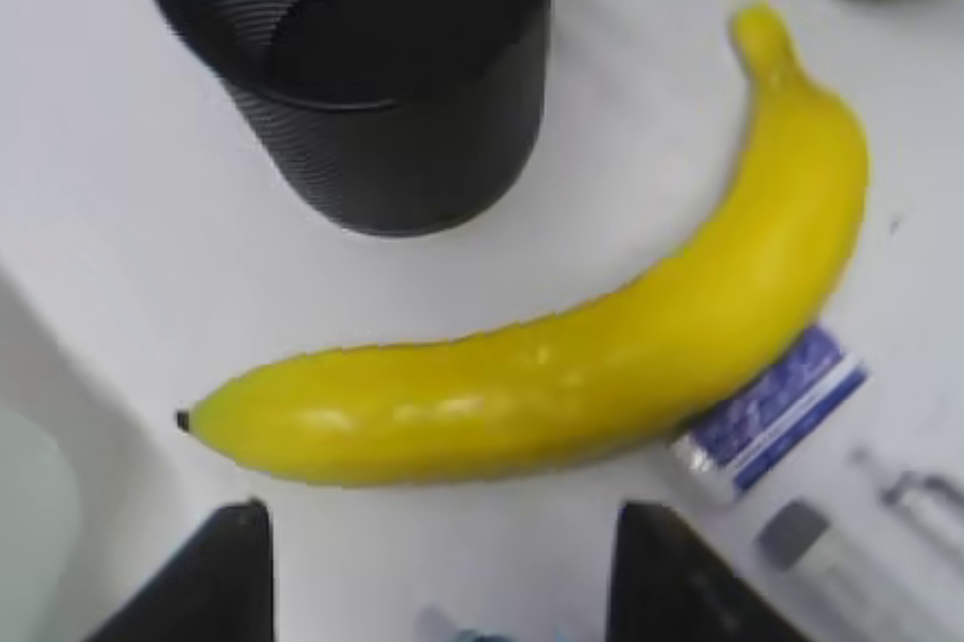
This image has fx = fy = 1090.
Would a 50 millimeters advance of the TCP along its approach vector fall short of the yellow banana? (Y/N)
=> Y
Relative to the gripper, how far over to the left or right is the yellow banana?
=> right by 30 millimeters
